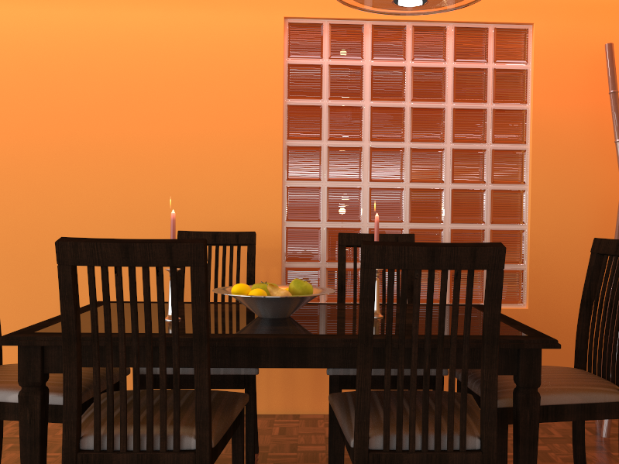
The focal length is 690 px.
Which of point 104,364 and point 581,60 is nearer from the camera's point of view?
point 104,364

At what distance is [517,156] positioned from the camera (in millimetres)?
2989

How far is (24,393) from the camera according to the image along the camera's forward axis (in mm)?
1574

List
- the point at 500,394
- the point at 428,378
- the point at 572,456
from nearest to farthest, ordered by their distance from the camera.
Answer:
the point at 428,378 < the point at 500,394 < the point at 572,456

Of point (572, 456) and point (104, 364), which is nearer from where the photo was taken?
point (104, 364)

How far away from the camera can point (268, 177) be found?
2.97m

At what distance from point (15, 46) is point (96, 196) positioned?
2.33 ft

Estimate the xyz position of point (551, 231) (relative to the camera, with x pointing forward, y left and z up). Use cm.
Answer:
(297, -106, 0)

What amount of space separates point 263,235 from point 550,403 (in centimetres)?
155

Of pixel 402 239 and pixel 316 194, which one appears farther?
pixel 316 194

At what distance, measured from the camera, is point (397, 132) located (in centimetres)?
299

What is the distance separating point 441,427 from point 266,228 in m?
1.72

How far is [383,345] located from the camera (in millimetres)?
1535

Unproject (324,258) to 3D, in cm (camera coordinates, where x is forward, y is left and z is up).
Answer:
(299, -7, -11)

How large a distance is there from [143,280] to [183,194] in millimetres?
1680

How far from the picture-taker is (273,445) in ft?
8.44

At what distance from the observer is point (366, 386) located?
1.36 meters

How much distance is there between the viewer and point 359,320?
4.40ft

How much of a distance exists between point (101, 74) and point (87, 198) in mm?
529

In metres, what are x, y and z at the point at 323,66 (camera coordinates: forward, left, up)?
(2.98, -0.06, 0.71)

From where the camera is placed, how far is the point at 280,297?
5.79 feet

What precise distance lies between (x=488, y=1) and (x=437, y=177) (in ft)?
2.58

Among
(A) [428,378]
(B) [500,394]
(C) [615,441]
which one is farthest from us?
(C) [615,441]
